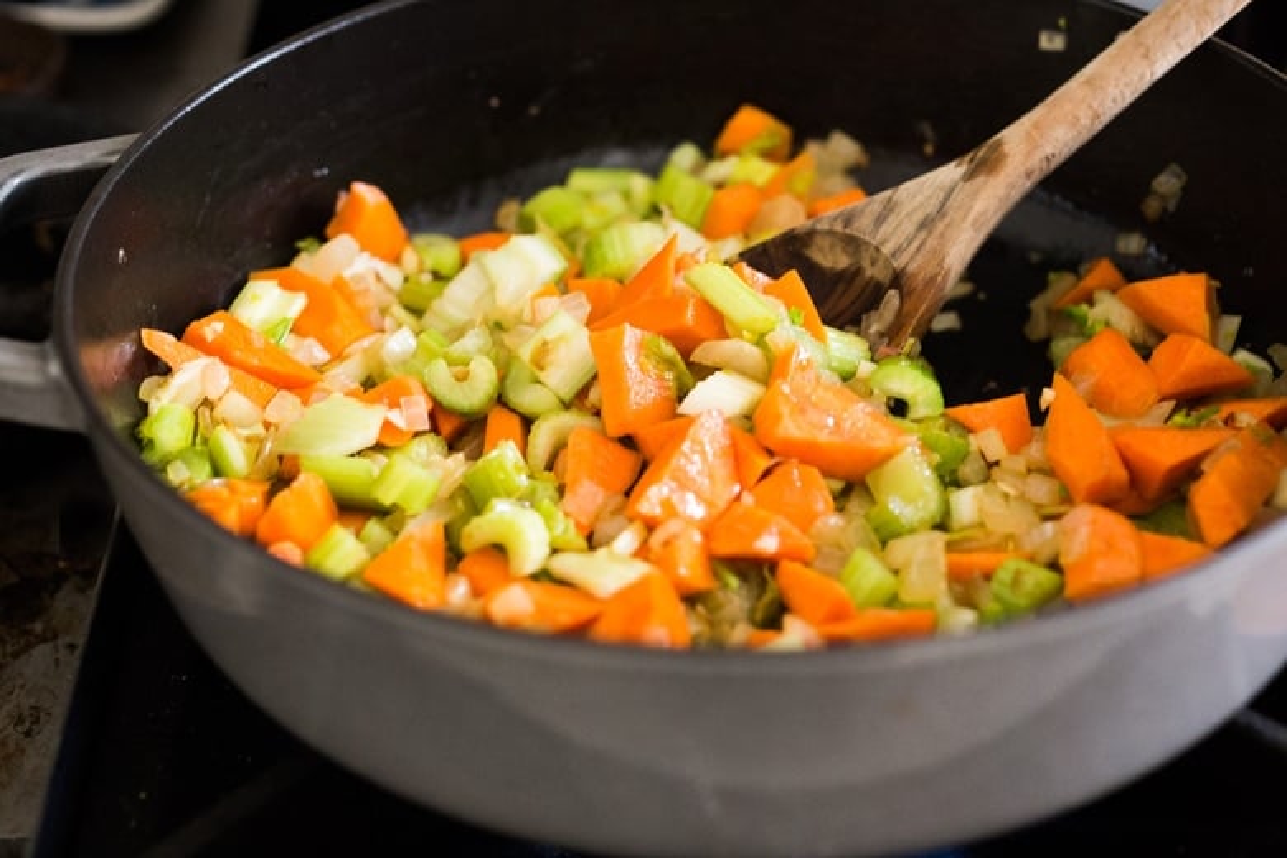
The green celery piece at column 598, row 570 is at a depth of 43.5 cm.
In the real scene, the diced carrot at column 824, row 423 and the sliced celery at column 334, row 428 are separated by 10.7 cm, point to point.
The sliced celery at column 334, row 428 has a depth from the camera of 48.1 cm.
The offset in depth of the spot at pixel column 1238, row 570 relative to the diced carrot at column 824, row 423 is -9.2 cm.
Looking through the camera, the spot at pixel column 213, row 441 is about 48.4 cm away.
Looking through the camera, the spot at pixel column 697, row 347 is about 49.9 cm away.
